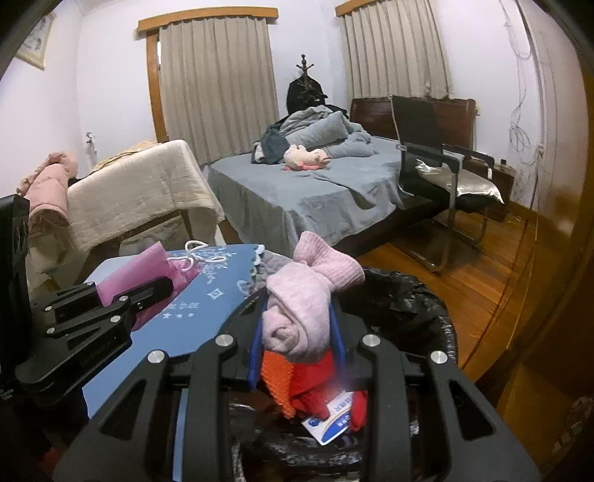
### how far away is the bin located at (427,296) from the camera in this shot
1.0 ft or so.

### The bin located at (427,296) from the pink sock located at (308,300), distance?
That's roughly 0.9 ft.

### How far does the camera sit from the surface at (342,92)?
Around 9.0 ft.

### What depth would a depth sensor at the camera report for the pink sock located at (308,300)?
It's roughly 0.3 ft from the lens.

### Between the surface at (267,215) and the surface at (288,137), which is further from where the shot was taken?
The surface at (288,137) is more distant.

